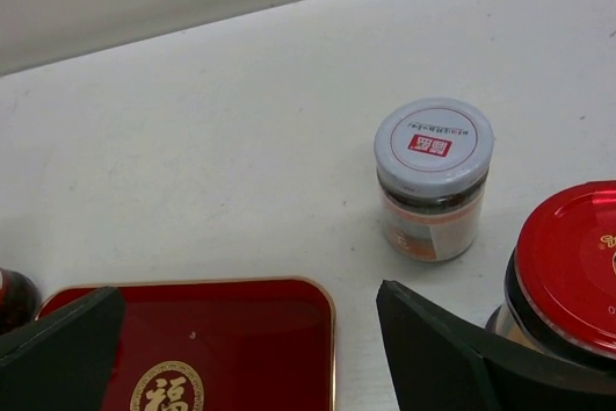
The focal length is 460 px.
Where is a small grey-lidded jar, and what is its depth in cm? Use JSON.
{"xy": [436, 143], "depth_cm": 24.4}
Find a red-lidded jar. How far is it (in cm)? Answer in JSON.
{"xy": [567, 309], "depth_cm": 15.0}
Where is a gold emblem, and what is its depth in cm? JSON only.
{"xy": [167, 394], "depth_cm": 31.7}
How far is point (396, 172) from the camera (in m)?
0.24
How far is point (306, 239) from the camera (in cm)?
34.8
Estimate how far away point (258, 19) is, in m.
0.50
